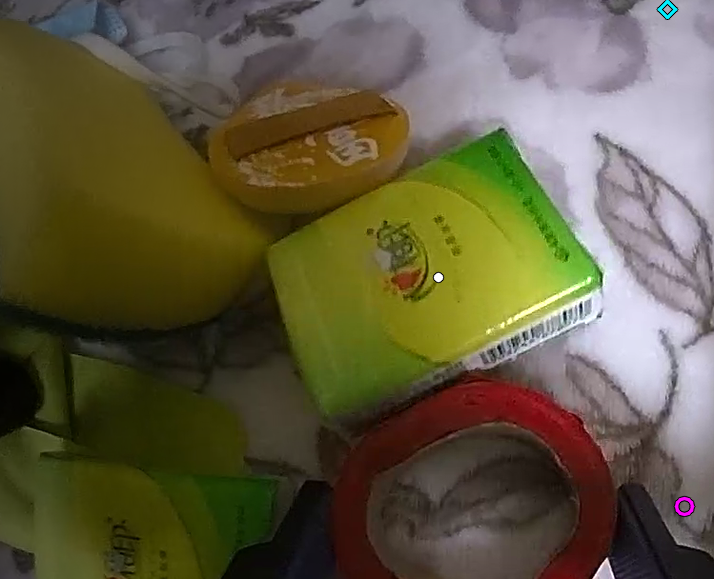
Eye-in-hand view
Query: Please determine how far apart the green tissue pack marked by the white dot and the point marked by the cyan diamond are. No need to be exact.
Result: Roughly 12cm.
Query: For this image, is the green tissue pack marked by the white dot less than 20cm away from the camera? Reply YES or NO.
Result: YES.
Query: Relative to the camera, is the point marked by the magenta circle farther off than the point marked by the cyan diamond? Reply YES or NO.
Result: NO.
